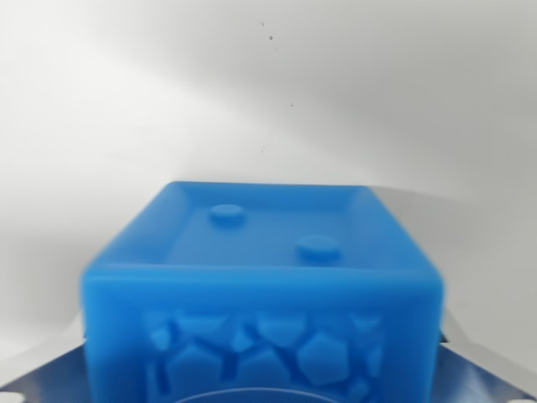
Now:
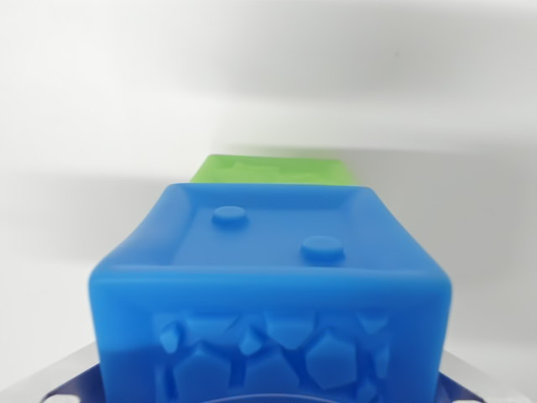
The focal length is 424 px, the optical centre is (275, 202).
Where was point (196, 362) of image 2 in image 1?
moved
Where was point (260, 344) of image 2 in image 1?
moved
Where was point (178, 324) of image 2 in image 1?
moved
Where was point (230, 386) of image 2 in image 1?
moved
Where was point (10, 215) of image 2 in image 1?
out of view
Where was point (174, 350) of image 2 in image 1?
moved
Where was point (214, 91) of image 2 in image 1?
out of view
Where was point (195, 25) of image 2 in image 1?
out of view
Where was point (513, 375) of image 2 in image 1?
out of view
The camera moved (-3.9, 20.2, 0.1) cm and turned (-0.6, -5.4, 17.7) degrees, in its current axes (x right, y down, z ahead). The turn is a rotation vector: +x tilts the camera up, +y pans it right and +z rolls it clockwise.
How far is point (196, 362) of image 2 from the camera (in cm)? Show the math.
Match in image 1: it moved, so can't triangulate
Depth by eye ≈ 7.1 cm
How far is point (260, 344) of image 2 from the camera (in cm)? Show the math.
Match in image 1: it moved, so can't triangulate
Depth by eye ≈ 7.1 cm
